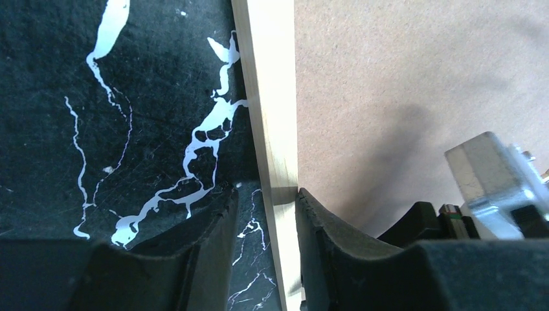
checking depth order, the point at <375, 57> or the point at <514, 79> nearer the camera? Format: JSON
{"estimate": "point at <375, 57>"}
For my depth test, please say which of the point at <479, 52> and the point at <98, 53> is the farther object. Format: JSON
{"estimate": "point at <479, 52>"}
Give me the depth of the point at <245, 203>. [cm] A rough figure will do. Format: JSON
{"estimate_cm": 16}
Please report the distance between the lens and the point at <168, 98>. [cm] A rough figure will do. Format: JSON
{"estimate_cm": 10}
